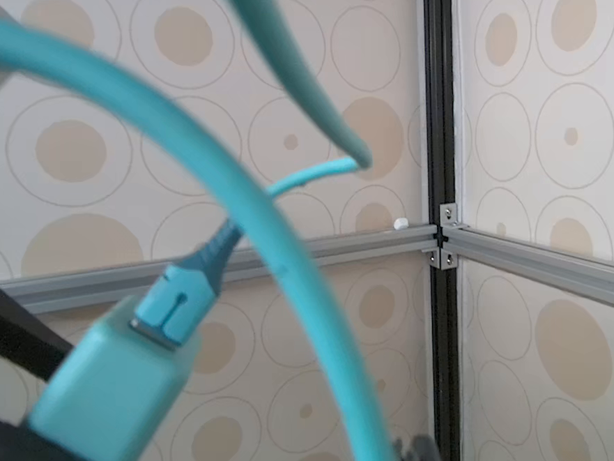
Question: What's the camera depth reading for the spot at (362, 191)?
Options: 64 centimeters | 288 centimeters | 136 centimeters
Answer: 64 centimeters

Question: Looking at this photo, is the spot at (411, 330) or the spot at (96, 3) farther from where the picture was taken?
Options: the spot at (96, 3) | the spot at (411, 330)
Answer: the spot at (411, 330)

Question: Please report the distance between the lens and the spot at (432, 42).
Options: 61 centimeters | 16 centimeters | 39 centimeters | 25 centimeters
Answer: 61 centimeters

Question: What is the direct line distance between the spot at (432, 42) and the spot at (392, 152)?
Options: 31 centimeters | 15 centimeters
Answer: 15 centimeters

Question: need distance the spot at (411, 330) to the spot at (136, 47)
Options: 49 centimeters | 73 centimeters | 159 centimeters | 108 centimeters
Answer: 49 centimeters

Question: What depth does the camera see the spot at (136, 47) at?
Options: 111 centimeters | 53 centimeters
Answer: 53 centimeters

